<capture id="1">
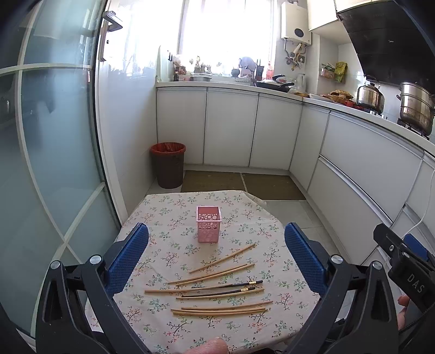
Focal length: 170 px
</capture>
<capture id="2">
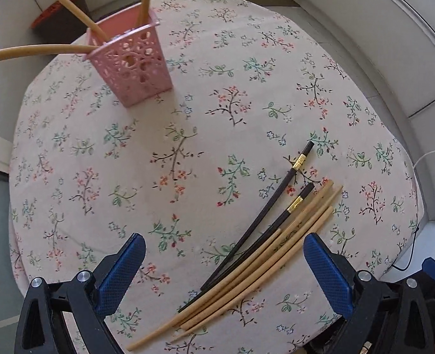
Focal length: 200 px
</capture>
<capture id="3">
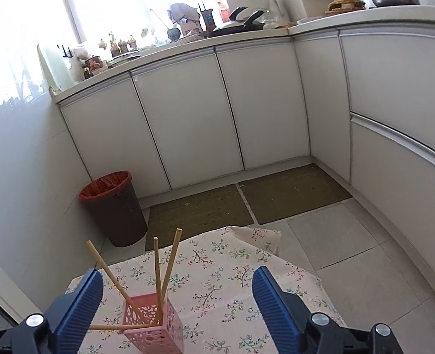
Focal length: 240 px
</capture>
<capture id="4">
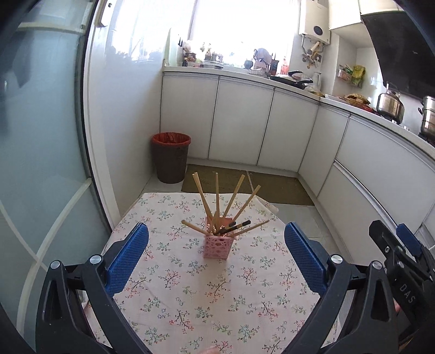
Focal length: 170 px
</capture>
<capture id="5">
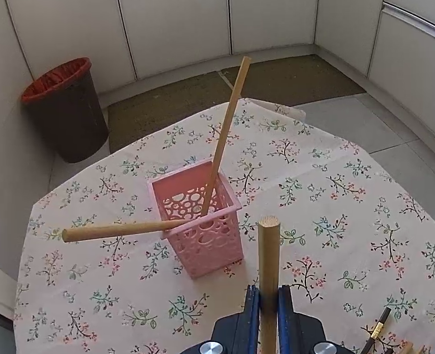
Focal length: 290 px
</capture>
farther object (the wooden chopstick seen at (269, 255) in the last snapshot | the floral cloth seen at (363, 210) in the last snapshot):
the floral cloth
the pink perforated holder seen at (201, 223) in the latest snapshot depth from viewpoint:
9.7 inches
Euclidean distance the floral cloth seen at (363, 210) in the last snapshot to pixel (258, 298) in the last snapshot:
11.8 inches
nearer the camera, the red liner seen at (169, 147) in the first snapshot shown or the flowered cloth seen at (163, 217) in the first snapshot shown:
the flowered cloth
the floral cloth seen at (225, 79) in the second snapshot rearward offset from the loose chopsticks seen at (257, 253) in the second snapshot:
1.8 inches
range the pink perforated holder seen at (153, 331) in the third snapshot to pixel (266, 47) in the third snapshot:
46.6 inches
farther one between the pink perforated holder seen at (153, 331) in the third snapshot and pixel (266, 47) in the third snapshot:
pixel (266, 47) in the third snapshot
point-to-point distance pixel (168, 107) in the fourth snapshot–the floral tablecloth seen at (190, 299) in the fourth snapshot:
46.1 inches
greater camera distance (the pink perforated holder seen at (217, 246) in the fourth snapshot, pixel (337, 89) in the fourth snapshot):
pixel (337, 89) in the fourth snapshot
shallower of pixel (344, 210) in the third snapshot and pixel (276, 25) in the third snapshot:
pixel (344, 210) in the third snapshot
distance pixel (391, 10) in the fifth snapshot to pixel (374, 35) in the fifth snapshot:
5.5 inches
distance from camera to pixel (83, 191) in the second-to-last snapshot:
12.1 inches
